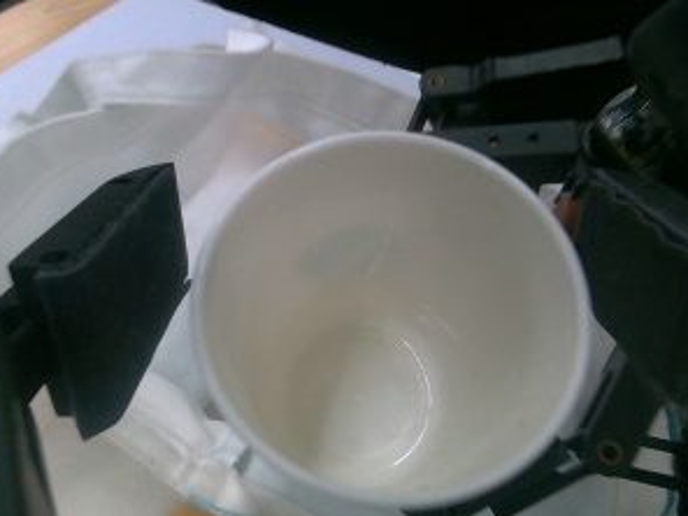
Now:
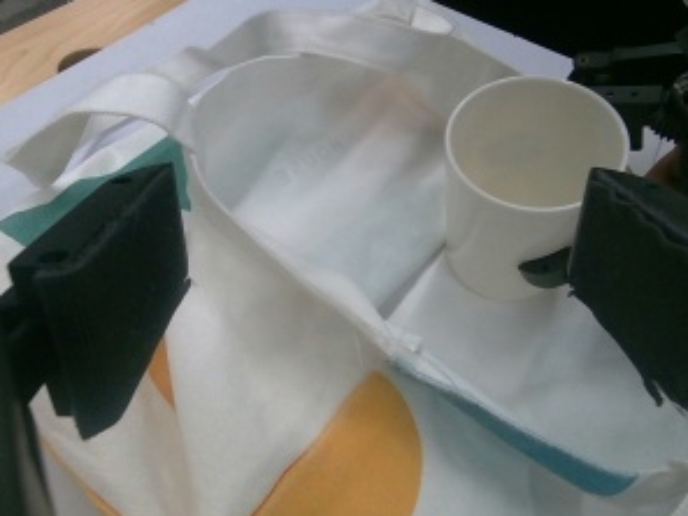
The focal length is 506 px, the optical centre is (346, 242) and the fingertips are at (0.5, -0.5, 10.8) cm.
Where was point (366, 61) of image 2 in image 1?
[176, 100]
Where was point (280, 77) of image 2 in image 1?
[88, 135]
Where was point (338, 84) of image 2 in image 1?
[166, 127]
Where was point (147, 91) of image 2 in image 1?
out of view
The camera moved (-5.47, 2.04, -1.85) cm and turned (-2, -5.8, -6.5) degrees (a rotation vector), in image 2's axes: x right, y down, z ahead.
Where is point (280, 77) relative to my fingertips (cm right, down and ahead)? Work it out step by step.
Match in image 1: (88, 135)
Lens distortion: small
Without the rotation = (88, 135) rotated by (2, 5.8, 6.5) degrees = (162, 97)
Disparity in x = 162 - 280 = -118 px
Pixels from centre = 162 - 346 = -184 px
Depth = (focal length · move right - pixels from centre · move ahead) / disparity = (506 · (-5.47) - (-184) · (-1.85)) / (-118) = (-2767.82 - 340.4) / (-118) = -3108.22 / (-118) = 26.3 cm
Right of the camera = (x - centre x) · depth / focal length = (280 - 346) · 26.3 / 506 = -3.4 cm
Down from the camera = (y - centre y) · depth / focal length = (77 - 242) · 26.3 / 506 = -8.6 cm
Offset = (right, down, depth) - fingertips = (-3.4, -8.6, 26.3) - (0.5, -0.5, 10.8) = (-3.9, -8.1, 15.5) cm
Between the fingers? no
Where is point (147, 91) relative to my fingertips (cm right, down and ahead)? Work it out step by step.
Match in image 1: out of view, so can't triangulate
Estimated depth ≈ 18.9 cm
Right of the camera = (x - centre x) · depth / focal length = (147 - 346) · 18.9 / 506 = -7.4 cm
Down from the camera = (y - centre y) · depth / focal length = (91 - 242) · 18.9 / 506 = -5.6 cm
Offset = (right, down, depth) - fingertips = (-7.4, -5.6, 18.9) - (0.5, -0.5, 10.8) = (-7.9, -5.1, 8.1) cm
Between the fingers? no
